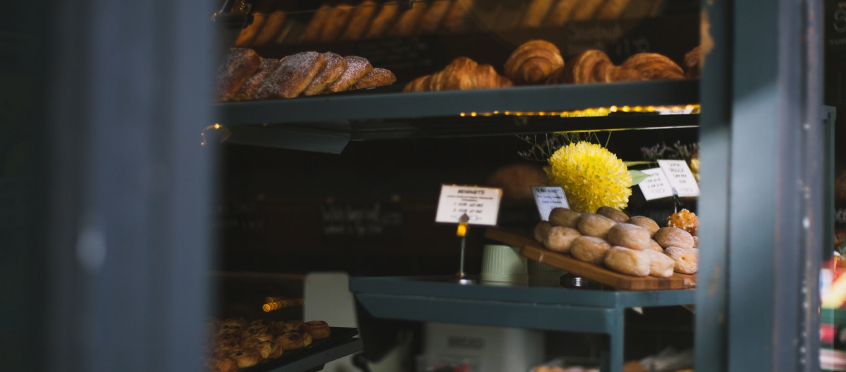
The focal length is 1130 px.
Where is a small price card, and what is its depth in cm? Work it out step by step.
Position in the image: (469, 204)
Endpoints: (437, 204), (498, 204)
Apparent size = 498 - 437 = 61 px
Physical size: about 11.6 cm
Depth = focal length * physical size / apparent size = 1130 * 11.6 / 61 = 214.9 cm
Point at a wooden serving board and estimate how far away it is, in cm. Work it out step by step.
Position in the image: (588, 268)
Endpoints: (485, 236), (694, 284)
Apparent size = sqrt((694 - 485)^2 + (284 - 236)^2) = 214 px
Physical size: about 39.3 cm
Depth = focal length * physical size / apparent size = 1130 * 39.3 / 214 = 207.5 cm
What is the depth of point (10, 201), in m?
1.345
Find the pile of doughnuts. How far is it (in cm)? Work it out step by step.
Position in the image: (622, 240)
Endpoints: (534, 230), (697, 250)
Apparent size = sqrt((697 - 534)^2 + (250 - 230)^2) = 164 px
Physical size: about 30.8 cm
Depth = focal length * physical size / apparent size = 1130 * 30.8 / 164 = 212.2 cm
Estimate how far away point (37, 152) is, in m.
1.329
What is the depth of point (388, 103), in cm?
200.3
